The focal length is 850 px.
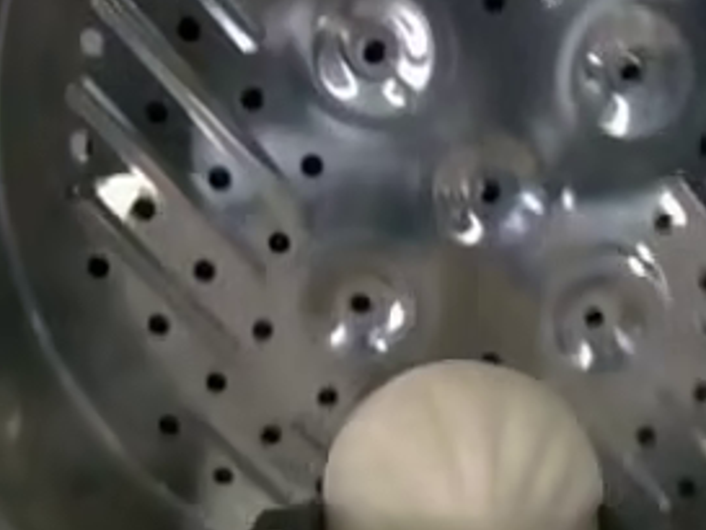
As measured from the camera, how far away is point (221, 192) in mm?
252

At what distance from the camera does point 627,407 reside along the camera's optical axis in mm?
264

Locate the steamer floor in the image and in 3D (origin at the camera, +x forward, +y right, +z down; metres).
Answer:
(490,179), at (0.247, 0.040, -0.025)

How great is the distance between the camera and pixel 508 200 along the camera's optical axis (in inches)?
9.75

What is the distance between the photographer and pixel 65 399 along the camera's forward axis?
252mm

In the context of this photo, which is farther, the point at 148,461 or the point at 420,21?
the point at 148,461

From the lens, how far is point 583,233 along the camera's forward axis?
0.818 ft

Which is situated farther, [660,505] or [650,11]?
[660,505]

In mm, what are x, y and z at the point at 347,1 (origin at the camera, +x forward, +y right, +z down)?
(236, -1, -71)

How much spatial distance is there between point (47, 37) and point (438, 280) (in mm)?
127

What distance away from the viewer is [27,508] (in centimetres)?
22.2

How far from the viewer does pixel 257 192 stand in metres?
0.252

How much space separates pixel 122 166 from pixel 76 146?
0.045ft

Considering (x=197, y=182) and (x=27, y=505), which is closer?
(x=27, y=505)

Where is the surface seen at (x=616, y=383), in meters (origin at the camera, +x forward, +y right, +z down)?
(0.262, 0.084, 0.038)

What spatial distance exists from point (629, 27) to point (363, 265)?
10.1 centimetres

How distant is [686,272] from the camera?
9.92 inches

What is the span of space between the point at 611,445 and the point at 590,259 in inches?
2.51

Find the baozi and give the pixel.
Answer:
(459,484)
